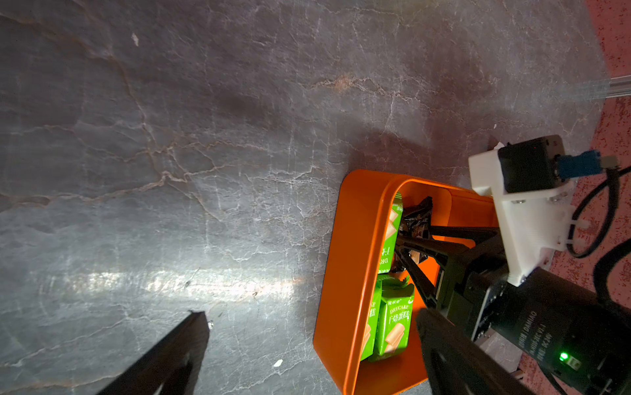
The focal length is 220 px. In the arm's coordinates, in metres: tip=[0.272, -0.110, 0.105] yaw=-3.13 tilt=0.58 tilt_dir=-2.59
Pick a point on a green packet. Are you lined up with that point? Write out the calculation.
Green packet: pixel (395, 231)
Where the gripper would land: (255, 242)
Offset right in the image ≈ 0.122 m
Offset up in the image ≈ -0.001 m
Image right, in the arm's axes = (cos(yaw), sin(yaw)) = (cos(-3.13), sin(-3.13)) = (-1.000, -0.012)
Image up, in the arm's axes = (-sin(yaw), cos(yaw)) = (0.012, -1.000)
Move = offset right × image right + offset up × image up = 0.122 × (-1.000, -0.012) + (-0.001) × (0.012, -1.000) = (-0.122, 0.000) m
Goal = tip + move = (0.272, -0.110) + (-0.122, 0.000) = (0.150, -0.110) m
Length of the move = √((-0.122)² + 0.000²) = 0.122 m
Lined up (within 0.02 m)? 0.122 ≥ 0.02, so no
